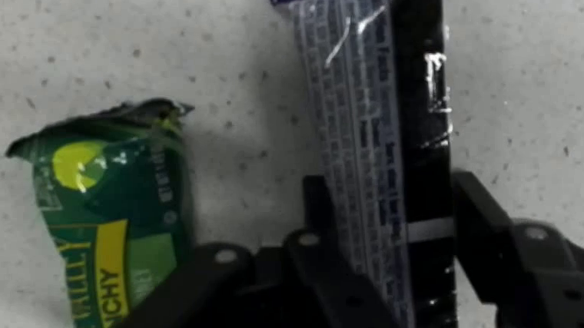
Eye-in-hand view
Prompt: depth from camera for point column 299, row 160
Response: From the viewpoint of this photo, point column 299, row 160 is 6.6 inches away.

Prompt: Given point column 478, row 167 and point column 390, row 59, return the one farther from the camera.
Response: Of the two, point column 478, row 167 and point column 390, row 59, the farther is point column 478, row 167.

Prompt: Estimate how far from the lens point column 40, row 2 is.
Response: Along the camera's viewing axis, point column 40, row 2 is 6.2 inches out.

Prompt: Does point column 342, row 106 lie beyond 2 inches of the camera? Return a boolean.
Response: True

